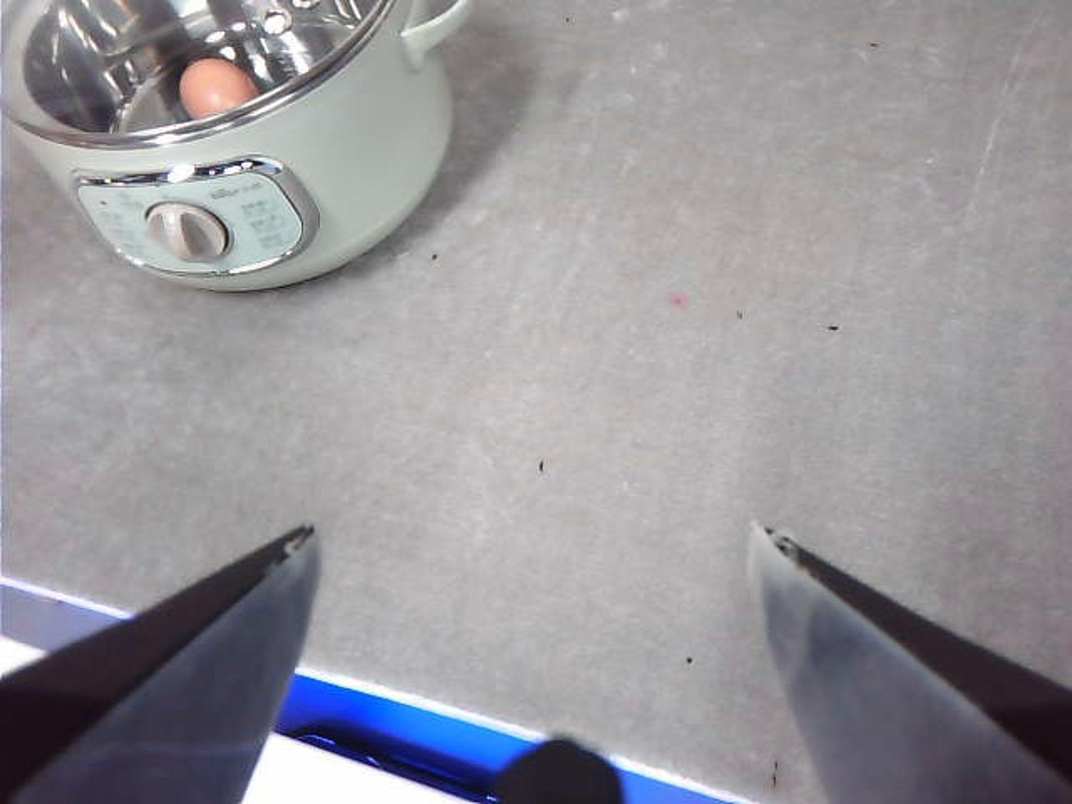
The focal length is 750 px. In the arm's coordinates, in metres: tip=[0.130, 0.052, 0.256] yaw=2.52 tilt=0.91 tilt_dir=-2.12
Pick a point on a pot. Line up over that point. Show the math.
Pot: at (226, 151)
Spot straight below the gripper: (588, 731)
Gap right in the picture ~ -0.167 m
Gap up in the picture ~ 0.243 m
Picture right, in the arm's axes = (cos(yaw), sin(yaw)) = (cos(2.52), sin(2.52)) = (-0.813, 0.582)
Picture up, in the arm's axes = (-sin(yaw), cos(yaw)) = (-0.582, -0.813)
Move = gap right * picture right + gap up * picture up = -0.167 * (-0.813, 0.582) + 0.243 * (-0.582, -0.813) = (-0.006, -0.295) m
Goal = tip + move = (0.130, 0.052) + (-0.006, -0.295) = (0.124, -0.243) m
Distance to move = sqrt((-0.006)**2 + (-0.295)**2) = 0.295 m
Lined up to begin with (within 0.02 m)? 0.295 >= 0.02, so no
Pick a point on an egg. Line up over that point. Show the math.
Egg: at (218, 82)
Spot straight below the gripper: (588, 731)
Gap right in the picture ~ -0.212 m
Gap up in the picture ~ 0.345 m
Picture right, in the arm's axes = (cos(yaw), sin(yaw)) = (cos(2.52), sin(2.52)) = (-0.813, 0.582)
Picture up, in the arm's axes = (-sin(yaw), cos(yaw)) = (-0.582, -0.813)
Move = gap right * picture right + gap up * picture up = -0.212 * (-0.813, 0.582) + 0.345 * (-0.582, -0.813) = (-0.028, -0.404) m
Goal = tip + move = (0.130, 0.052) + (-0.028, -0.404) = (0.102, -0.352) m
Distance to move = sqrt((-0.028)**2 + (-0.404)**2) = 0.405 m
Lined up to begin with (within 0.02 m)? 0.405 >= 0.02, so no
